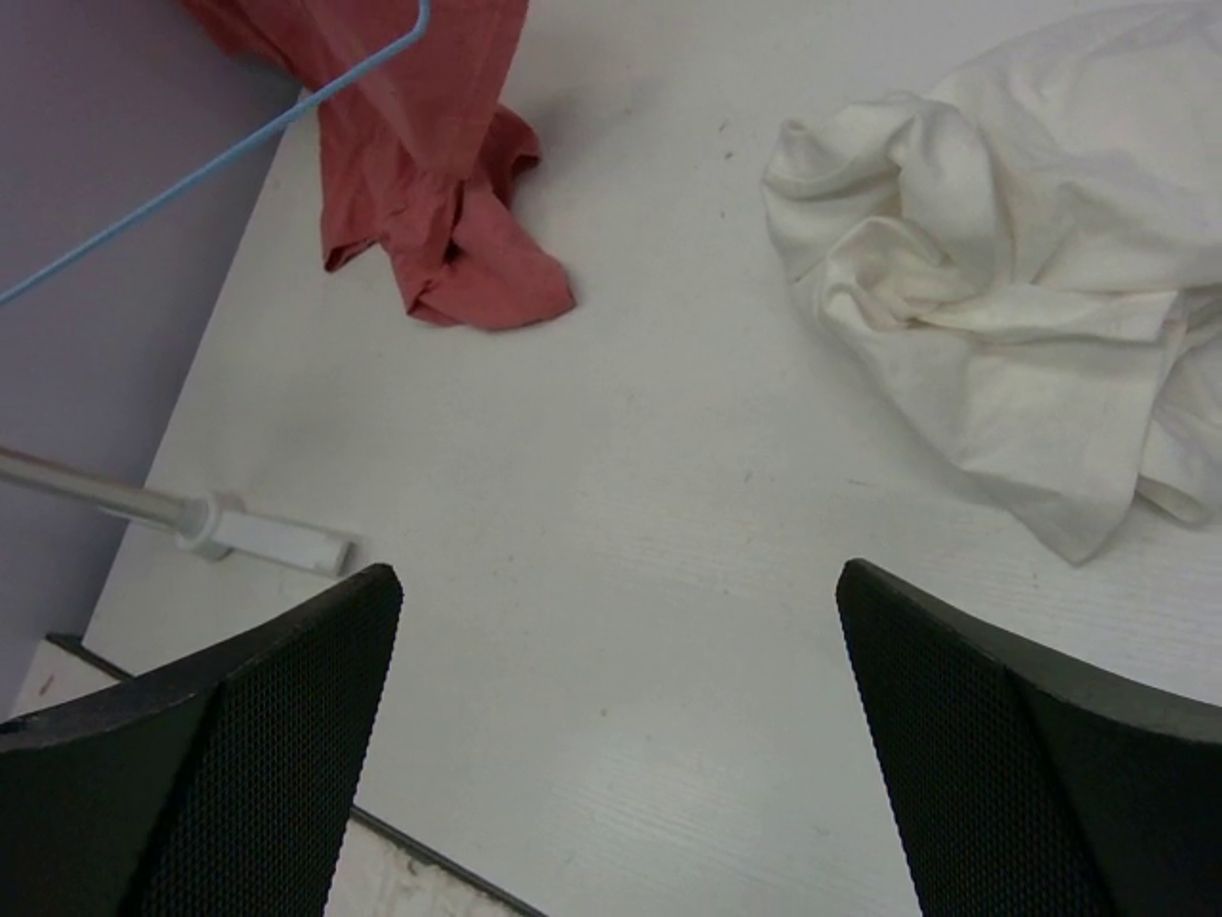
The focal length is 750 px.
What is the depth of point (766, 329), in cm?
46.3
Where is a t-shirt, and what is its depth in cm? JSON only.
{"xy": [1012, 344], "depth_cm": 35.1}
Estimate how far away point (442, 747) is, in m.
0.49
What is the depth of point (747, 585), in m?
0.42
